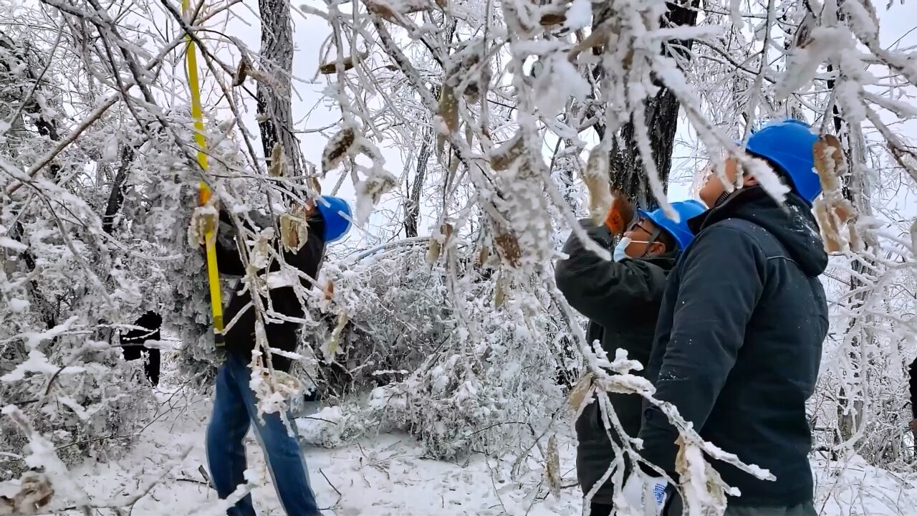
Figure out whether the worker in blue hard hat at pixel x=618, y=315 or the dark jacket at pixel x=745, y=345 is nearer the camera. Format: JSON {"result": "dark jacket"}
How far back from the lens is the hood of jacket at pixel x=776, y=223? (Unit: metres) No need to be exact. Format: JSON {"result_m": 1.6}
The dark jacket at pixel x=745, y=345 from the blue hard hat at pixel x=789, y=153, distance? (Unit: metres) No need to be exact. Format: JSON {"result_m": 0.5}
